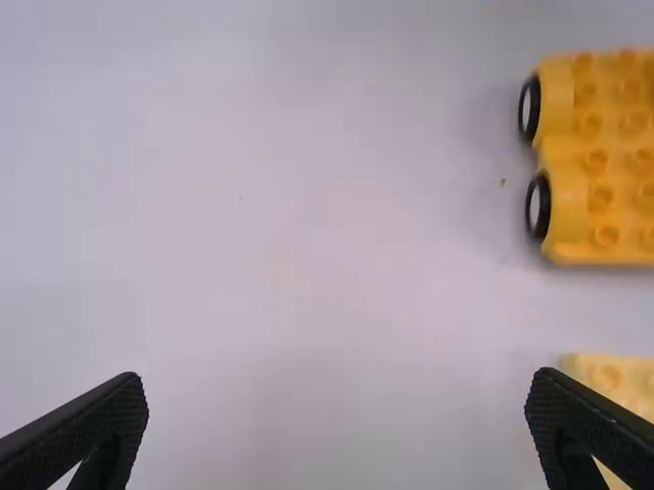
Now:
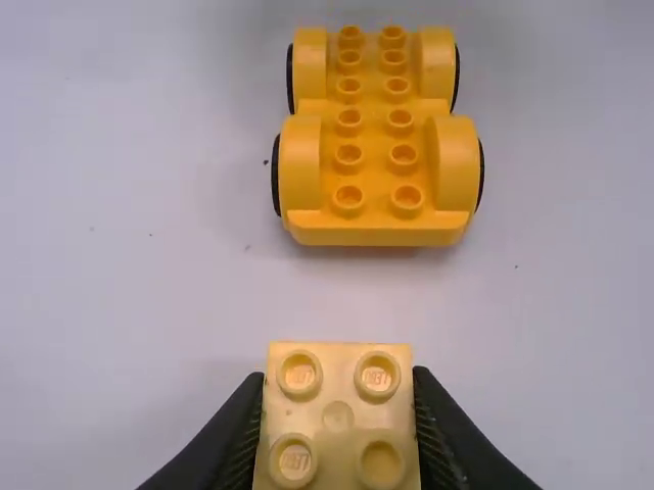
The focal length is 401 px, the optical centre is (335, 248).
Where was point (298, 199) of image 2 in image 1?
[565, 235]
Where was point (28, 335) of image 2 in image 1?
[355, 325]
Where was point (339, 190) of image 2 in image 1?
[601, 229]
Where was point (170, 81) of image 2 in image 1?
[397, 98]
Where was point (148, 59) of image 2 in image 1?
[371, 75]
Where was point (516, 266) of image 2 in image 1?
out of view
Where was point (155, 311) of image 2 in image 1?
[441, 311]
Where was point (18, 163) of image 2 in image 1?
[299, 186]
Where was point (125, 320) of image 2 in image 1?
[420, 316]
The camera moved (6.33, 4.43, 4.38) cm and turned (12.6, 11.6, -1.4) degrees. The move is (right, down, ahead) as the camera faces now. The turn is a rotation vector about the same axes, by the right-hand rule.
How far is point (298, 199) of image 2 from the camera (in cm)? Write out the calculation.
Match in image 1: (565, 235)
Lens distortion: small
With the camera's turn undone = (565, 235) rotated by (-12.6, -11.6, 1.4) degrees = (469, 326)
Shift in x = 469 - 298 = 171 px
Pixels from centre = 469 - 335 = 134 px
Depth = (focal length × move right - pixels from centre × move ahead) / shift = (401 × 6.33 - 134 × 4.38) / 171 = (2538.33 - 586.92) / 171 = 1951.41 / 171 = 11.4 cm
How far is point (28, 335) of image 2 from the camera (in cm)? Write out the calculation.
Match in image 1: (355, 325)
Lens distortion: small
With the camera's turn undone = (355, 325) rotated by (-12.6, -11.6, 1.4) degrees = (268, 423)
Shift in x = 268 - 28 = 240 px
Pixels from centre = 268 - 335 = -67 px
Depth = (focal length × move right - pixels from centre × move ahead) / shift = (401 × 6.33 - (-67) × 4.38) / 240 = (2538.33 - (-293.46)) / 240 = 2831.79 / 240 = 11.8 cm
